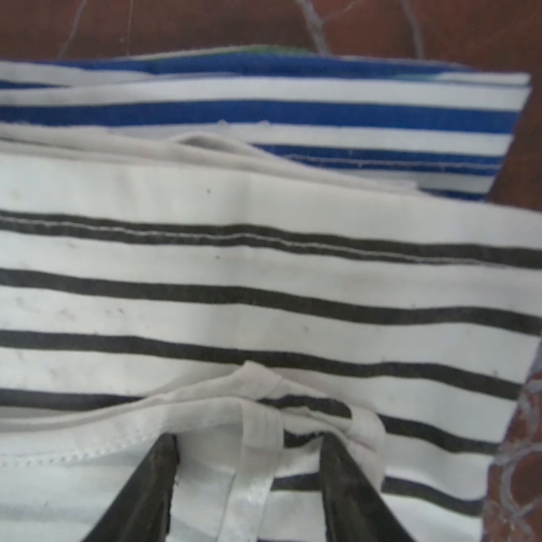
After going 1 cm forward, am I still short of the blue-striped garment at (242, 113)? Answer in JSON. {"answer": true}
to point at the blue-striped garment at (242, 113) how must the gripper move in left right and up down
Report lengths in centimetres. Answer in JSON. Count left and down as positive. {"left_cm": 0.1, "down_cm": -8.7}
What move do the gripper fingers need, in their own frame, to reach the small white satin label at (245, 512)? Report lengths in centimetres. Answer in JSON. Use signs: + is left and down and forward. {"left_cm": 0.0, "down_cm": 0.7, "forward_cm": -1.4}
